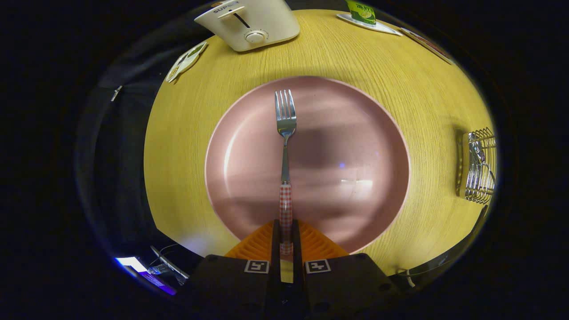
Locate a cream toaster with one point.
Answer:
(249,24)

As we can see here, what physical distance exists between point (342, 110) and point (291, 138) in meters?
0.062

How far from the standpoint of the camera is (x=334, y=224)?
4.97 inches

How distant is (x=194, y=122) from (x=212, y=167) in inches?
4.95

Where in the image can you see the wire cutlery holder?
[479, 166]

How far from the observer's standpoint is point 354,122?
0.125m

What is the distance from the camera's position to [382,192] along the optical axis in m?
0.114

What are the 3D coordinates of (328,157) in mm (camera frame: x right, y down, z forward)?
(38, -9, 134)

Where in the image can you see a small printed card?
[184,62]

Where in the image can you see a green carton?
(361, 11)

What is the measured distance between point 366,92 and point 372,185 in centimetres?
11.9

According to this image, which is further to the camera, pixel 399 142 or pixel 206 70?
pixel 206 70

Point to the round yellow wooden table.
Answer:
(422, 89)

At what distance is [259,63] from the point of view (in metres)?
0.166

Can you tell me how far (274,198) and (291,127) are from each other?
8.5 cm

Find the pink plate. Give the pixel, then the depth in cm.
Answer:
(355,133), 12.6 cm

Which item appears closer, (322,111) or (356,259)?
(356,259)

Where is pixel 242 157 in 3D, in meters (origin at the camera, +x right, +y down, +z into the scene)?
(-0.050, -0.011, 0.156)

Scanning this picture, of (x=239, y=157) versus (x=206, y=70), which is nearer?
(x=239, y=157)

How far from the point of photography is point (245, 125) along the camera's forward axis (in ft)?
0.499

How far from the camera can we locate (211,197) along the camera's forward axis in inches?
5.50

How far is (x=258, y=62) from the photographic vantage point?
167 millimetres

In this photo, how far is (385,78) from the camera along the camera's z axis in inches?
4.66
